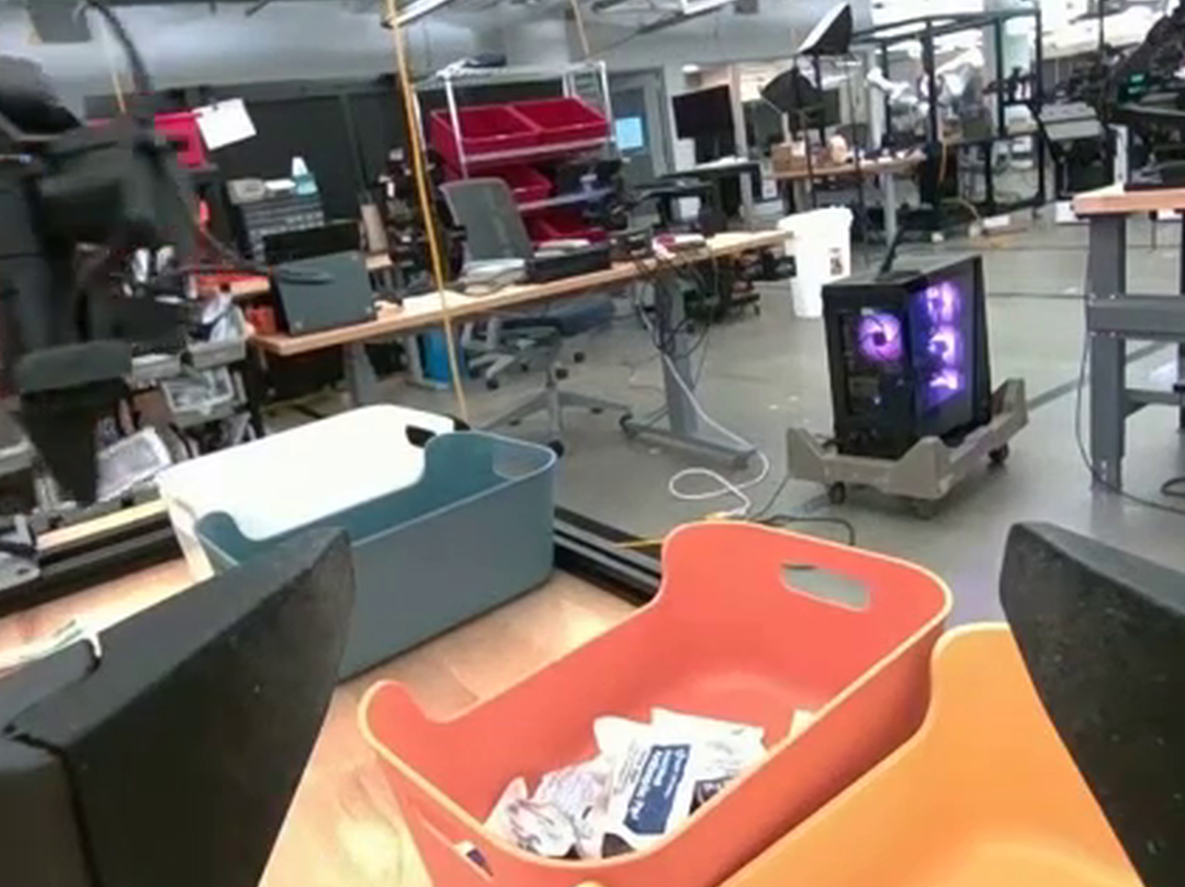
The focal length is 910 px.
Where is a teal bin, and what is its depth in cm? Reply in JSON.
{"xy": [454, 536], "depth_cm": 52.3}
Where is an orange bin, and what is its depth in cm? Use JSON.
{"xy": [792, 623], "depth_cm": 41.5}
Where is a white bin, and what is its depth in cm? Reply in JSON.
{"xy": [311, 471], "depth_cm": 69.2}
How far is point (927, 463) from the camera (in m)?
2.44
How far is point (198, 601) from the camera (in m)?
0.08
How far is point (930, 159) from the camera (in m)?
4.72
